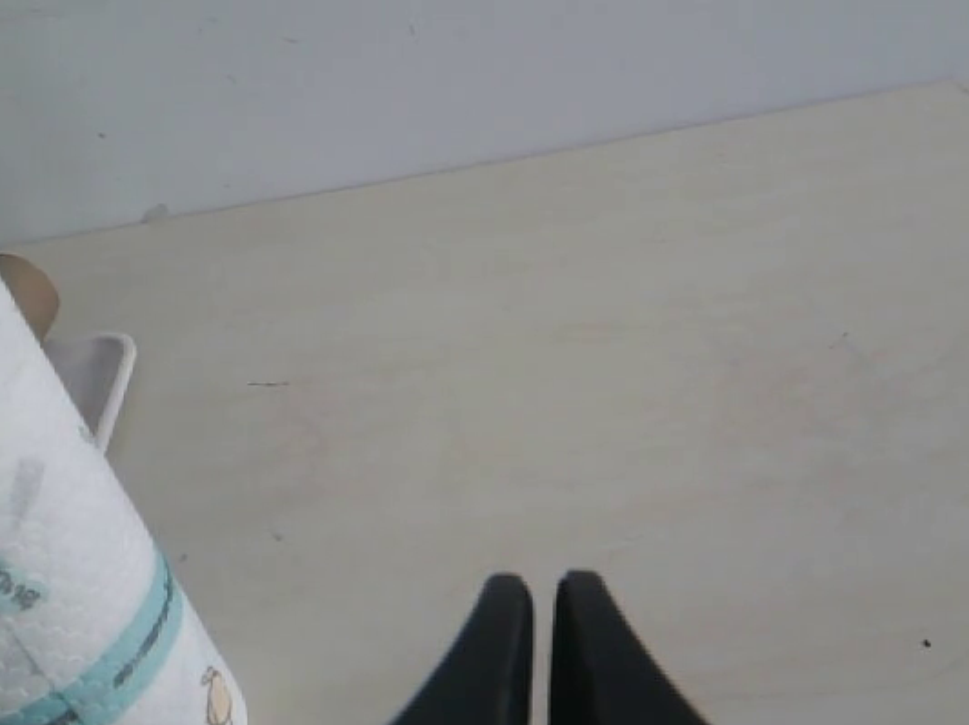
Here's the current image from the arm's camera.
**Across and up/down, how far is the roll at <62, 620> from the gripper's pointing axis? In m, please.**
Move the gripper 0.120 meters left and 0.059 meters down.

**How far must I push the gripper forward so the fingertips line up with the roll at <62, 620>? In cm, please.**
9.1 centimeters forward.

